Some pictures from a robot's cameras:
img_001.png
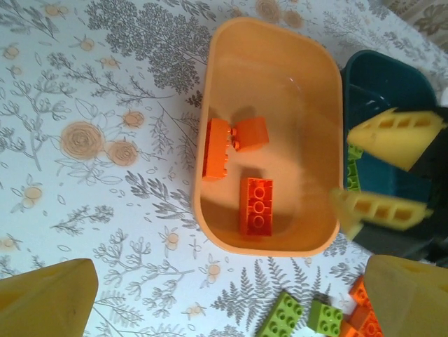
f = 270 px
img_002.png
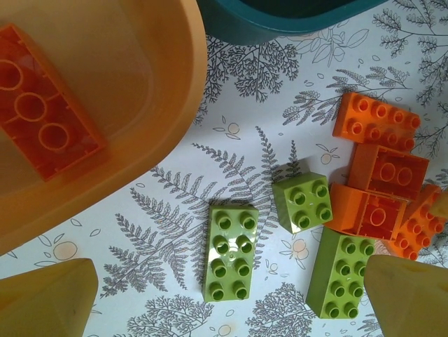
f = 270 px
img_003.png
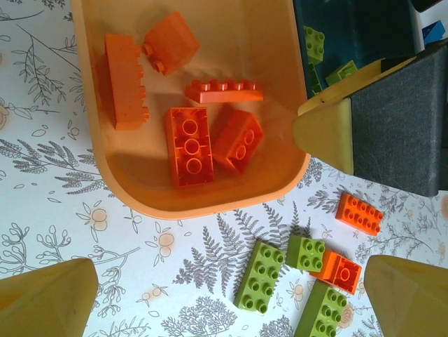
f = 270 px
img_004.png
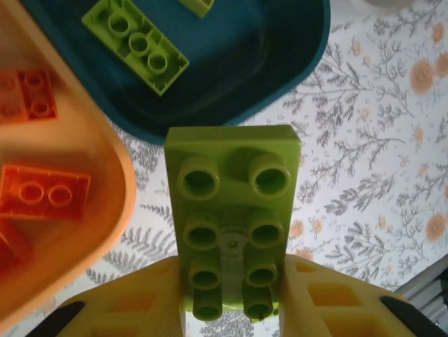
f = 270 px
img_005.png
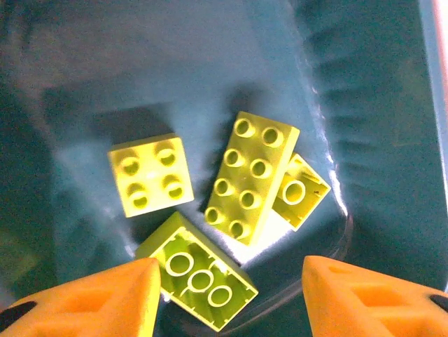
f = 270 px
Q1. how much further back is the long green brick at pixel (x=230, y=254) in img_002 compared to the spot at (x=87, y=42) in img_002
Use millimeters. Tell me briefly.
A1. Estimated 33 millimeters.

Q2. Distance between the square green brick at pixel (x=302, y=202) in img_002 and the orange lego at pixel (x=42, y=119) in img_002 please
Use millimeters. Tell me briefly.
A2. Around 149 millimeters, point to point.

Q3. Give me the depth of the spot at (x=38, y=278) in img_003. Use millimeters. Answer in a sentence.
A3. The depth is 75 millimeters.

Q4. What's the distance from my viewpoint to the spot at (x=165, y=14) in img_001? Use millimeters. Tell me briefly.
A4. Approximately 329 millimeters.

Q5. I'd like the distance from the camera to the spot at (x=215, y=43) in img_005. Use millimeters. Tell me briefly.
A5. 135 millimeters or so.

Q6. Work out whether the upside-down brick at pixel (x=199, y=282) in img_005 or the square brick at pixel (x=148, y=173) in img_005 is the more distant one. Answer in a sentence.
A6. My answer is the upside-down brick.

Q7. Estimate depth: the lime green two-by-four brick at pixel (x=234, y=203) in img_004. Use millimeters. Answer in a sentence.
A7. It's 71 millimeters away.

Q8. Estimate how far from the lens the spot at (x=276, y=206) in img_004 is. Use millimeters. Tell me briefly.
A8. Looks like 72 millimeters.

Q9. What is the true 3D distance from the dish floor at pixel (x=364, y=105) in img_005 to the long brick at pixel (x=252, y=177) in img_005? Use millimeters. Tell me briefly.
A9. ~67 millimeters

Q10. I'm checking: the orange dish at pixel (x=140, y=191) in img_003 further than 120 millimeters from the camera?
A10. yes

